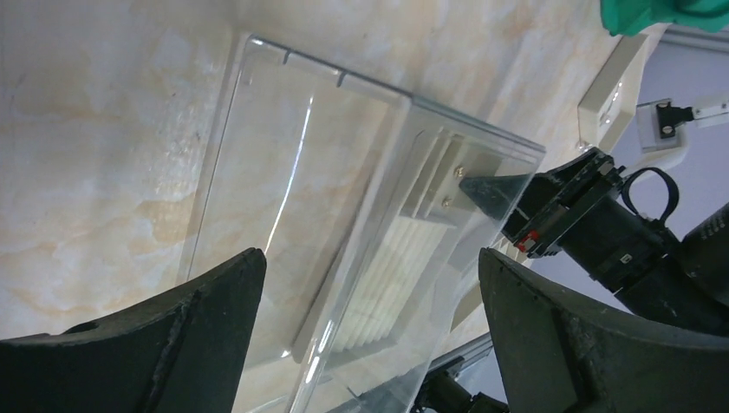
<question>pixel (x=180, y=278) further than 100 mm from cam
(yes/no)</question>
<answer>Yes</answer>
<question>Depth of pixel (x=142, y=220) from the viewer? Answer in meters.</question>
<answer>0.179 m</answer>
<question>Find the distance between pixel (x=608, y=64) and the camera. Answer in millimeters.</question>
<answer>538 mm</answer>
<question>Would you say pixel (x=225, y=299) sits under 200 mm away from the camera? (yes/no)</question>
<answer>Yes</answer>
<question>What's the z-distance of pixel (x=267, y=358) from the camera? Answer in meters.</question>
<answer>0.301 m</answer>
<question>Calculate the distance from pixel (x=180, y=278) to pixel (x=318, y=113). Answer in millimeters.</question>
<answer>123 mm</answer>
